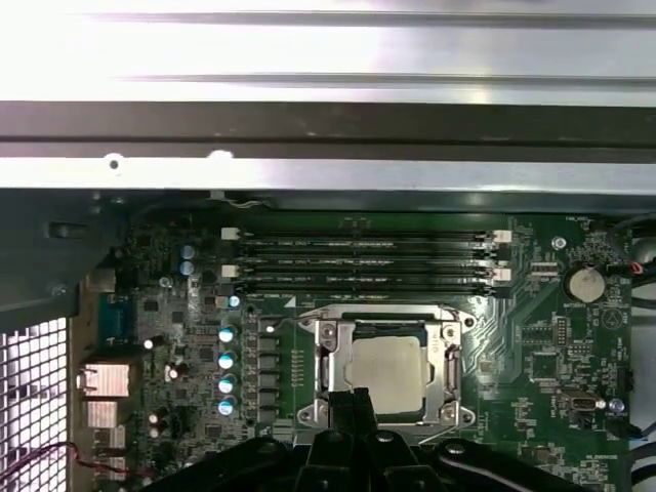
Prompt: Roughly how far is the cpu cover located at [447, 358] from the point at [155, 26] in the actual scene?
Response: 27.3 cm

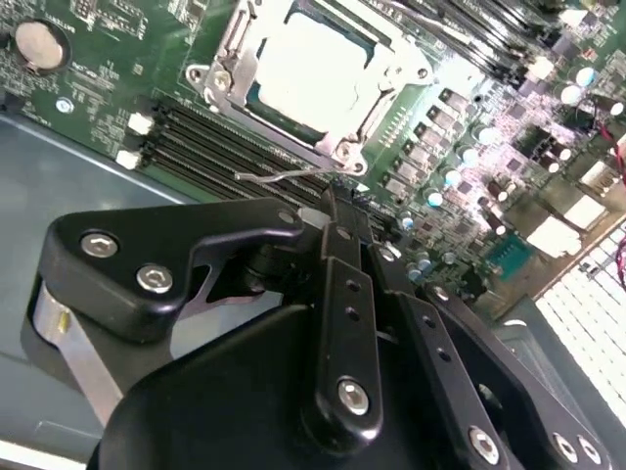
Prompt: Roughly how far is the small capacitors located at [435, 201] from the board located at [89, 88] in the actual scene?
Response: 18.7 cm

